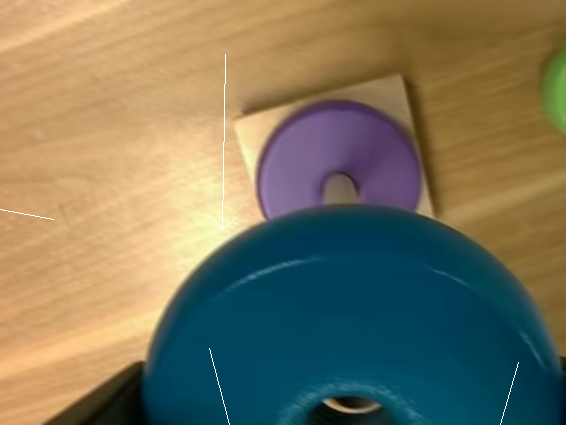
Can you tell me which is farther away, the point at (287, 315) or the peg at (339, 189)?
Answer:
Looking at the point at (287, 315) and the peg at (339, 189), the one further back is the peg at (339, 189).
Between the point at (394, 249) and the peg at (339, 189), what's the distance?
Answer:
The 3D distance between the point at (394, 249) and the peg at (339, 189) comes to 6 inches.
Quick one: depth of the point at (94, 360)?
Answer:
The point at (94, 360) is at a depth of 13 inches.
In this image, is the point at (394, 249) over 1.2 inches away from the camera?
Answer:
Yes.
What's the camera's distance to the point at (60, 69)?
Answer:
From the lens, the point at (60, 69) is about 11 inches away.
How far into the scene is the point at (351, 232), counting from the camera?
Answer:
The depth of the point at (351, 232) is 3 inches.
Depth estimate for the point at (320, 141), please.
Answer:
The point at (320, 141) lies at roughly 9 inches from the camera.
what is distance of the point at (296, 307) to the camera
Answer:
By my estimate, the point at (296, 307) is 3 inches from the camera.
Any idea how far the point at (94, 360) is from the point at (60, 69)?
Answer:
A straight line from the point at (94, 360) to the point at (60, 69) would be 7 inches long.
